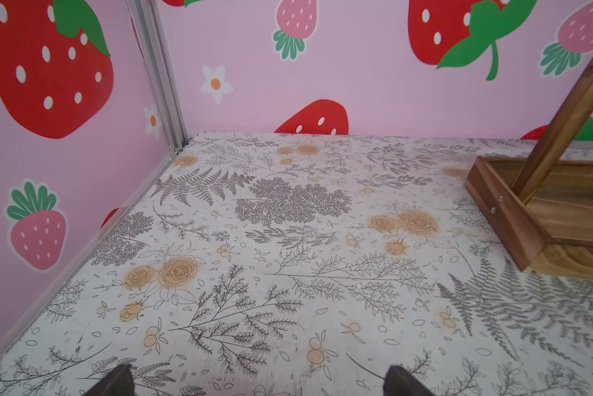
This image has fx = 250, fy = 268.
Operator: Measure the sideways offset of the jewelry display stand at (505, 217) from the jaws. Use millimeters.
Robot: Right: 242 millimeters
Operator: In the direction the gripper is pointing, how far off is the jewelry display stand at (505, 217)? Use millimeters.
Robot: Approximately 172 millimeters
